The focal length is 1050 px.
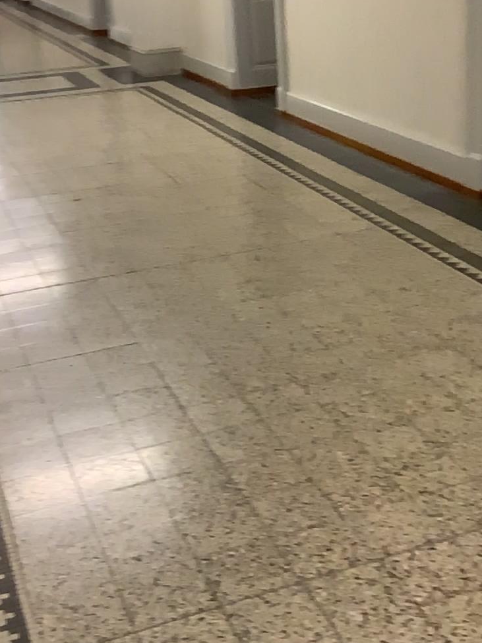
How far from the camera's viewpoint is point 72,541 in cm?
280

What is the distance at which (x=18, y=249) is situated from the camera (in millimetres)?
5007

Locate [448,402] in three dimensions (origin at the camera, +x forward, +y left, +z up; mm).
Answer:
(3353, -659, -256)

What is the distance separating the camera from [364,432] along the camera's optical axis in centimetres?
322

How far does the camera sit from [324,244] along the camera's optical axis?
4804mm

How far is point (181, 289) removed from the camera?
4.43m

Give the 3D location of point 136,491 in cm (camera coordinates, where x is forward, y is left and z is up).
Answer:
(300, 29, -47)

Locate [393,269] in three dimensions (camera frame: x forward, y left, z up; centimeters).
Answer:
(447, -65, 22)

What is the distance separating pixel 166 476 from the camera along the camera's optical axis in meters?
3.07

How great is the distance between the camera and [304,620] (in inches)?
96.0

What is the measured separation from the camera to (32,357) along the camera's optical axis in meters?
3.90

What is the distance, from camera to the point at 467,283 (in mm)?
4259
